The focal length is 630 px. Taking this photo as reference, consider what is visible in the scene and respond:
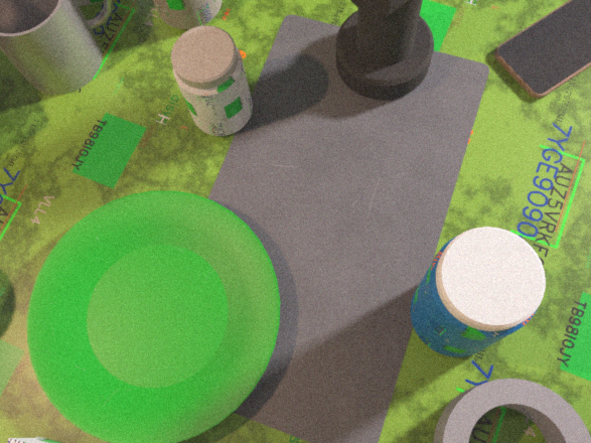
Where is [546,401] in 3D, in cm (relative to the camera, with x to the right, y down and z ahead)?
(19.7, 14.1, 50.1)

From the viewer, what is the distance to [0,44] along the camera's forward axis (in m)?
0.592

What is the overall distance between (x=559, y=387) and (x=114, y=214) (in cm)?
43.3

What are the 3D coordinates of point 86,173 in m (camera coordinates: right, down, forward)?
(-0.216, -0.049, 0.639)

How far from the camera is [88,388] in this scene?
558 mm

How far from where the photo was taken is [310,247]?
601 millimetres

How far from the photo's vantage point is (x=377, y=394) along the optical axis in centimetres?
55.5

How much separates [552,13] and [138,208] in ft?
1.539

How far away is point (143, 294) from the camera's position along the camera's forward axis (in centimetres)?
59.0

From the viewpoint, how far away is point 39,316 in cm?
57.4

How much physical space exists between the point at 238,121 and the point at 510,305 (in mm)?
321

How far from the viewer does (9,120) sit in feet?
2.180

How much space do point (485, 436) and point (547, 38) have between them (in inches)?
15.66

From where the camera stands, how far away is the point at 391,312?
0.577 metres
